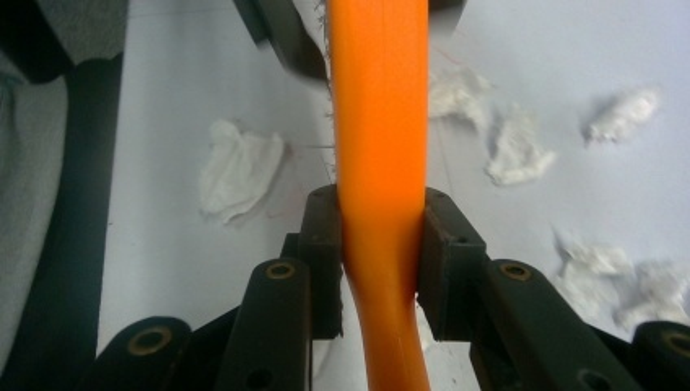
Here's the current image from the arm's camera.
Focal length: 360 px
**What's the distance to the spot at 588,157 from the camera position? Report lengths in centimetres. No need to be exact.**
22

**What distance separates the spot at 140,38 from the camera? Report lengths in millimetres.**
238

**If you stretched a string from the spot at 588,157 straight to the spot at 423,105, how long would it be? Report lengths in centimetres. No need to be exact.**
19

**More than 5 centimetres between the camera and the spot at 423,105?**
Yes.

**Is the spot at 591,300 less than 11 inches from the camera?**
Yes.

